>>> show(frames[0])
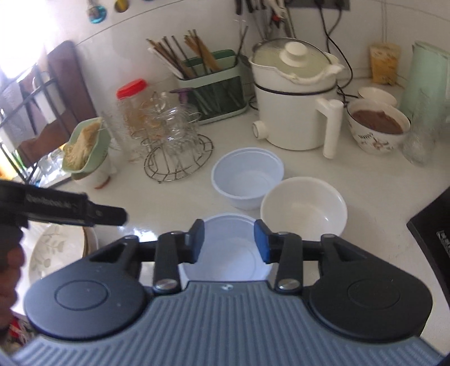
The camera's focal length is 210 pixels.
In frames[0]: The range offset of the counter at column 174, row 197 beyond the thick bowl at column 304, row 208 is 72 mm.
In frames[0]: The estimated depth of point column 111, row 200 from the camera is 409 mm.
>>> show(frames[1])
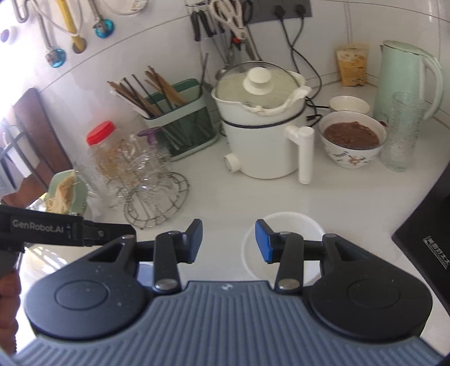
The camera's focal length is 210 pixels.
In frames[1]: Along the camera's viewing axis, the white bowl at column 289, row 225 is 300 mm out.
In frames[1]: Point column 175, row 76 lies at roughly 522 mm from the camera.
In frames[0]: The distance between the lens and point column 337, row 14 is 469 mm.
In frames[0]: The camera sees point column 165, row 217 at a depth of 351 mm.
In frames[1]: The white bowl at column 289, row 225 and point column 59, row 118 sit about 646 mm from each other.
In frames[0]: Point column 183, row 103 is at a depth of 455 mm.
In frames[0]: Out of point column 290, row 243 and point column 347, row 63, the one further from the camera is point column 347, row 63.
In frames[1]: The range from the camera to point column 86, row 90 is 441 mm.
